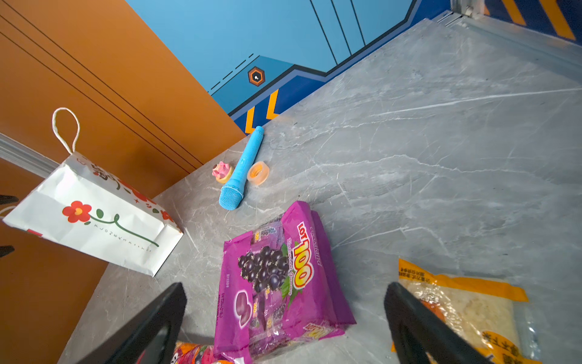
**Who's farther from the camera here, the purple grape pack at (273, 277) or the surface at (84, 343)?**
The surface at (84, 343)

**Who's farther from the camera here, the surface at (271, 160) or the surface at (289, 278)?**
The surface at (271, 160)

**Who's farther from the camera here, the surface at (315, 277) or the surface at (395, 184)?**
The surface at (395, 184)

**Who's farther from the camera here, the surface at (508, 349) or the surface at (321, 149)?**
The surface at (321, 149)

